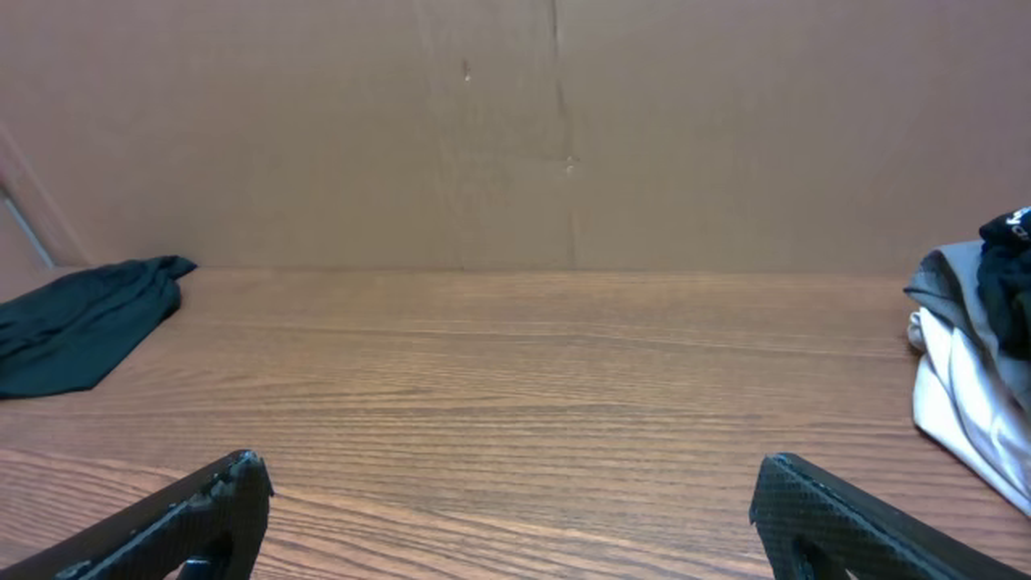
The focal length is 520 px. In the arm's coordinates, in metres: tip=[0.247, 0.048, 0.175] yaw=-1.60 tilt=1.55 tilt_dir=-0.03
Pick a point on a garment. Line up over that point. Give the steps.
Garment: pixel (943, 284)
Spot straight below the gripper: below the picture
Offset right in the picture ≈ 0.318 m
Offset up in the picture ≈ 0.288 m
Picture right, in the arm's axes = (cos(yaw), sin(yaw)) = (cos(-1.60), sin(-1.60)) = (-0.029, -1.000)
Picture up, in the arm's axes = (-sin(yaw), cos(yaw)) = (1.000, -0.029)
Move = offset right × picture right + offset up × picture up = 0.318 × (-0.029, -1.000) + 0.288 × (1.000, -0.029) = (0.279, -0.326) m
New position = tip + move = (0.247, 0.048) + (0.279, -0.326) = (0.526, -0.278) m
Distance to move = √(0.279² + (-0.326)²) = 0.429 m
Lined up to begin with (within 0.02 m)? 0.429 ≥ 0.02, so no
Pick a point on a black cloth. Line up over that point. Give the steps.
Black cloth: pixel (1004, 271)
Spot straight below the gripper: below the picture
Offset right in the picture ≈ 0.306 m
Offset up in the picture ≈ 0.233 m
Picture right, in the arm's axes = (cos(yaw), sin(yaw)) = (cos(-1.60), sin(-1.60)) = (-0.029, -1.000)
Picture up, in the arm's axes = (-sin(yaw), cos(yaw)) = (1.000, -0.029)
Move = offset right × picture right + offset up × picture up = 0.306 × (-0.029, -1.000) + 0.233 × (1.000, -0.029) = (0.224, -0.313) m
New position = tip + move = (0.247, 0.048) + (0.224, -0.313) = (0.471, -0.265) m
Distance to move = √(0.224² + (-0.313)²) = 0.385 m
Lined up to begin with (within 0.02 m)? 0.385 ≥ 0.02, so no
